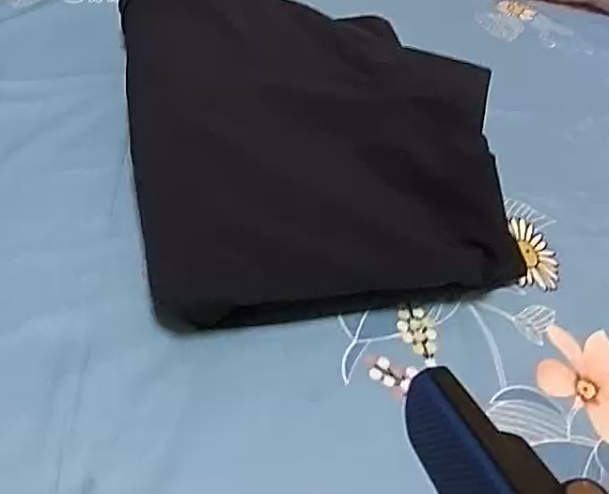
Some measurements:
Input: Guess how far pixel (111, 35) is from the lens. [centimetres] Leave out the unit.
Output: 52.1
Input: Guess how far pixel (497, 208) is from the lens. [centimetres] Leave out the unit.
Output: 37.6
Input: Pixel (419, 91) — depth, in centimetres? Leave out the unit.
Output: 40.8
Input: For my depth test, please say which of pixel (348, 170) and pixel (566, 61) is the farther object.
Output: pixel (566, 61)
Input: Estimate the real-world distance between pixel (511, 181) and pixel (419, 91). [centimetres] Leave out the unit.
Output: 11.2
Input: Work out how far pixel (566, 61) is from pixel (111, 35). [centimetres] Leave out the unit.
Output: 52.2
